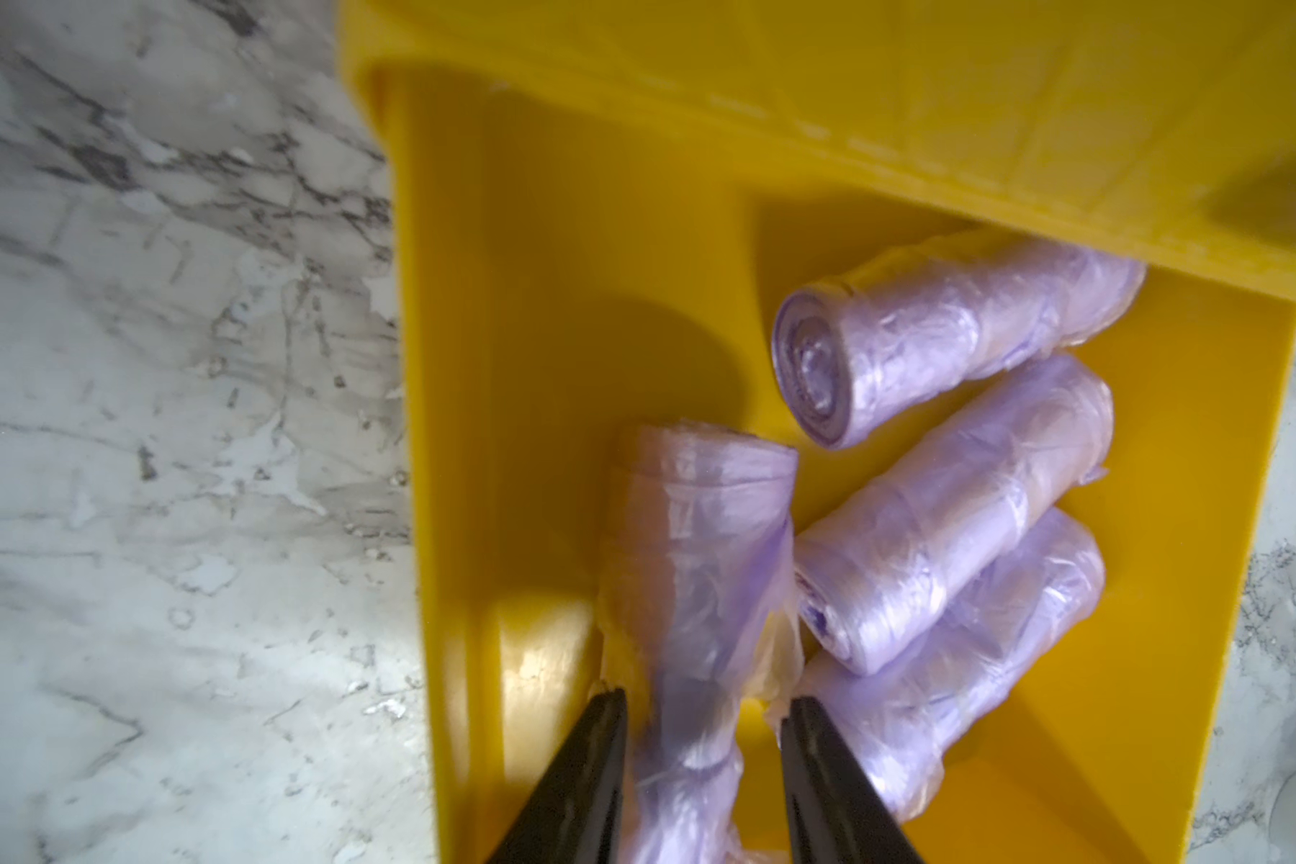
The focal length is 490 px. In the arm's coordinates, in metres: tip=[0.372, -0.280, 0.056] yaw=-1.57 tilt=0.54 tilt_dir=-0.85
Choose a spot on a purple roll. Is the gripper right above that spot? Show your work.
Purple roll: pixel (967, 304)
Spot straight below the gripper: (698, 715)
Gap right in the image ≈ 0.064 m
Gap up in the image ≈ 0.076 m
Image right, in the arm's axes = (cos(yaw), sin(yaw)) = (cos(-1.57), sin(-1.57)) = (0.001, -1.000)
Image up, in the arm's axes = (-sin(yaw), cos(yaw)) = (1.000, 0.001)
Move = gap right × image right + gap up × image up = 0.064 × (0.001, -1.000) + 0.076 × (1.000, 0.001) = (0.076, -0.064) m
New position = tip + move = (0.372, -0.280) + (0.076, -0.064) = (0.448, -0.344) m
Length of the move = √(0.076² + (-0.064)²) = 0.099 m
Lined up (within 0.02 m)? 0.099 ≥ 0.02, so no
